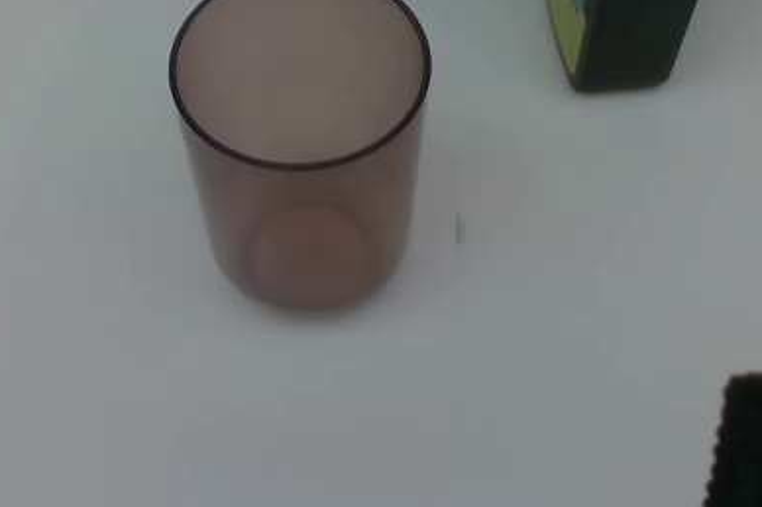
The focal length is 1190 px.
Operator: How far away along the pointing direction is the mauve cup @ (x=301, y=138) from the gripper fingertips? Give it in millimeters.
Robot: 247 mm more.
